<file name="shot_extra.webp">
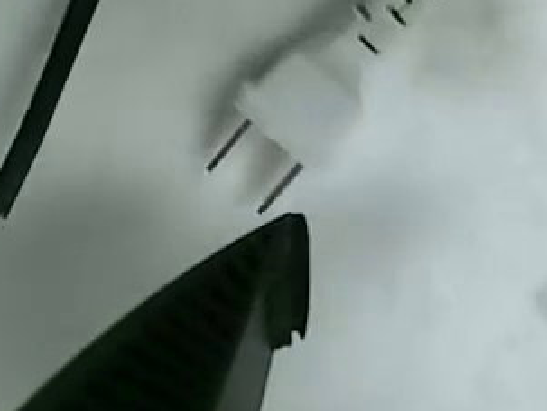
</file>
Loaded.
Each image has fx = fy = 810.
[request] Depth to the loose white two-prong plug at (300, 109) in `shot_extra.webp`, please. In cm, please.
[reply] 15.4
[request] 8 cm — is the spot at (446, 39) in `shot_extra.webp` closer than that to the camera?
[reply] Nope.
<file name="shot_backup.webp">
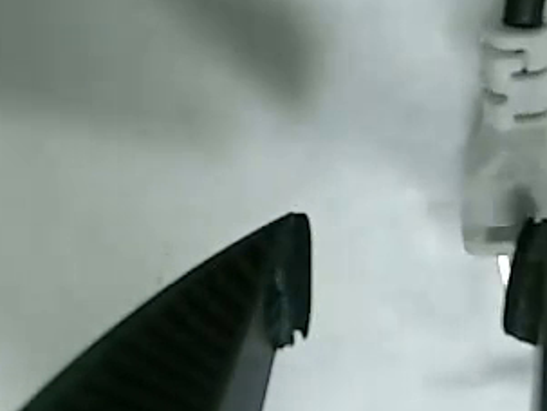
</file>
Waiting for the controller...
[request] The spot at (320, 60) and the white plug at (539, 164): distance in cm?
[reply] 3.7
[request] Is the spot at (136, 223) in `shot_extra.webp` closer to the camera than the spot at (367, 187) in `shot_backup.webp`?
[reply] Nope.
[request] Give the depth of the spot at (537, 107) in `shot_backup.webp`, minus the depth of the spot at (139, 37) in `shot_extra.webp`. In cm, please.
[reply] -4.3
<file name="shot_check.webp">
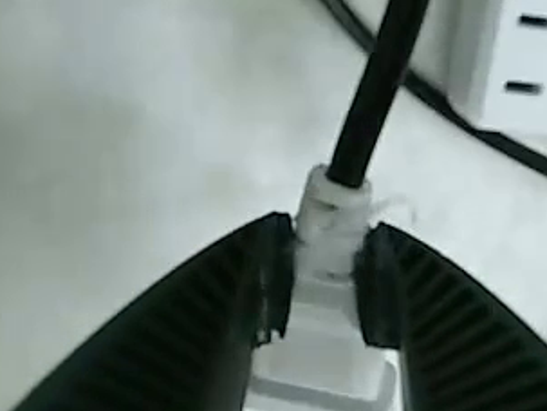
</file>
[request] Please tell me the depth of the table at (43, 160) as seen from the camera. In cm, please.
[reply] 17.5
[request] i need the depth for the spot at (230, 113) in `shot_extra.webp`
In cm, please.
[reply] 15.7
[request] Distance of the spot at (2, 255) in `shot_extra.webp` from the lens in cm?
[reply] 17.5
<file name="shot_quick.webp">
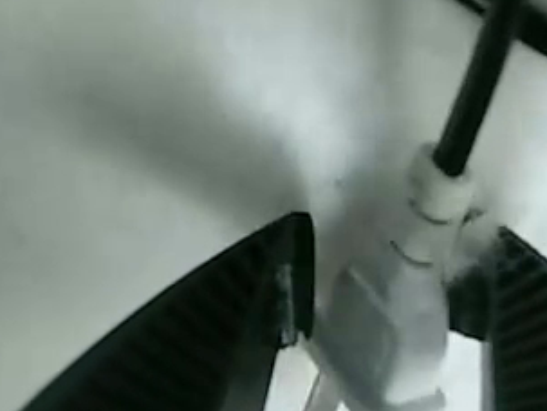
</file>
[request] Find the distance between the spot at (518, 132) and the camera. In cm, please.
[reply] 10.4
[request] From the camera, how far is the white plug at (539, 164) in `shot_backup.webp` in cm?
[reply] 12.0
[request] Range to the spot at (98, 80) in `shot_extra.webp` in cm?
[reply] 15.9
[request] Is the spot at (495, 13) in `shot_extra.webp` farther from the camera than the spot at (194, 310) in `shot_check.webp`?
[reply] Yep.
